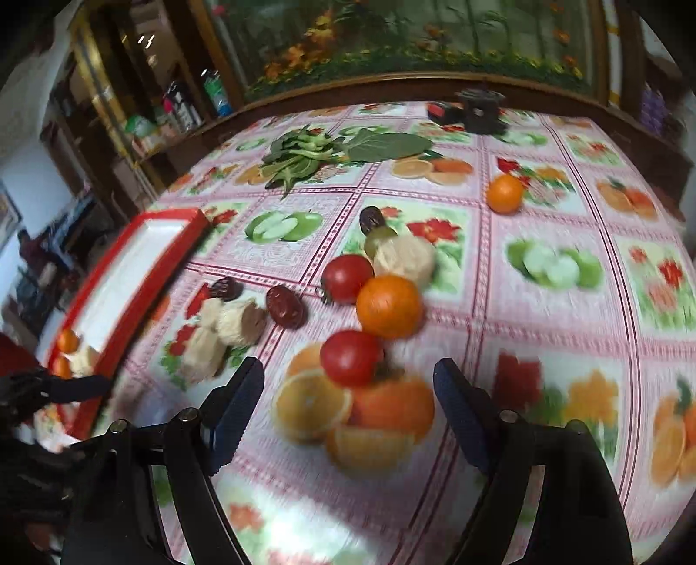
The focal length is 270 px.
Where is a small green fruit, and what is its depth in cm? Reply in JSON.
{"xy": [376, 241], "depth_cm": 17.6}
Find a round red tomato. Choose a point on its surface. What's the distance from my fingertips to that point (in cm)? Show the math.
Where the fingertips would meet: pixel (348, 363), depth ≈ 12.9 cm
Round red tomato: pixel (353, 357), depth ≈ 12.3 cm
Ahead = object depth - fingertip depth = 12.3 - 12.9 = -0.6 cm
Right of the fingertips ≈ 0.2 cm
Down from the fingertips ≈ -0.4 cm
Distance = sqrt(ahead^2 + right^2 + down^2) = sqrt((-0.6)^2 + 0.2^2 + (-0.4)^2) = 0.7 cm
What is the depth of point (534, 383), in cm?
11.3
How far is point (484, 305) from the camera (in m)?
0.149
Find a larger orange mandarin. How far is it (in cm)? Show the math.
Position in the image: (388, 306)
Edges: (356, 312), (424, 302)
Apparent span = sqrt((424 - 356)^2 + (312 - 302)^2) = 69 px
True span ≈ 3.6 cm
Distance = focal length * true span / apparent span = 270 * 3.6 / 69 = 14.1 cm
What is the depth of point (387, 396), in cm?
13.3
